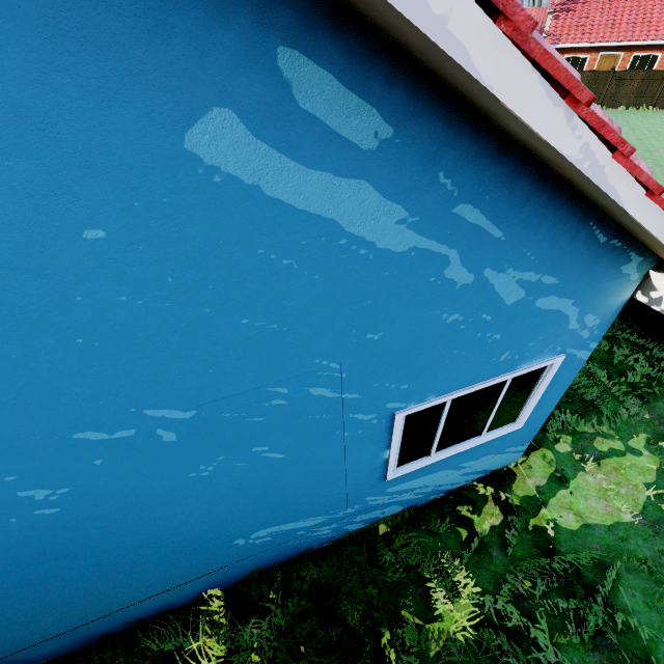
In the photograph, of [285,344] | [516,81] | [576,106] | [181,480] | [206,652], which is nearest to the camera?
[516,81]

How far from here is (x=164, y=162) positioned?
4.19 ft

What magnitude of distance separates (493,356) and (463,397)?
0.60 metres

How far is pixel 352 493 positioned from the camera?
3955mm

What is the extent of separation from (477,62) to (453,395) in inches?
105

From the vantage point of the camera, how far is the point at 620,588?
4.30m

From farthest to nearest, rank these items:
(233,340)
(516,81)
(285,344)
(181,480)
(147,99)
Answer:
1. (181,480)
2. (285,344)
3. (233,340)
4. (516,81)
5. (147,99)

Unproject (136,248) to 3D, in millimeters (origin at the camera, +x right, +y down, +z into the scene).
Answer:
(-846, -361, 1437)

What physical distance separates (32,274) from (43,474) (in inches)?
57.4

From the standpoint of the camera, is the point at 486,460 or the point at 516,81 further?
the point at 486,460

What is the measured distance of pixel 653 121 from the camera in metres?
22.1

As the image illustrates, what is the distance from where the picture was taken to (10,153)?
112cm

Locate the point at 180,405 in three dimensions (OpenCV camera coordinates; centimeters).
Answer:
(-96, 46, 210)

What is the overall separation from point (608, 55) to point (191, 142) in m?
43.0

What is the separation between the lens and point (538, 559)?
4.62 metres

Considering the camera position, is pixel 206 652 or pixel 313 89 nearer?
pixel 313 89

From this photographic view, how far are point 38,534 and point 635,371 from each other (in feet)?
30.8

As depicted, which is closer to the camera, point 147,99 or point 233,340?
point 147,99

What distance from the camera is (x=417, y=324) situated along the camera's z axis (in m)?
2.40

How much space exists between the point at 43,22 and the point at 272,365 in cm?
170

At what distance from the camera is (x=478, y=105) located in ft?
4.84

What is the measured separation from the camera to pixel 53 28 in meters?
0.98

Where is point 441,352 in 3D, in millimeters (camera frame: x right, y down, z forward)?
(901, 167, 2732)
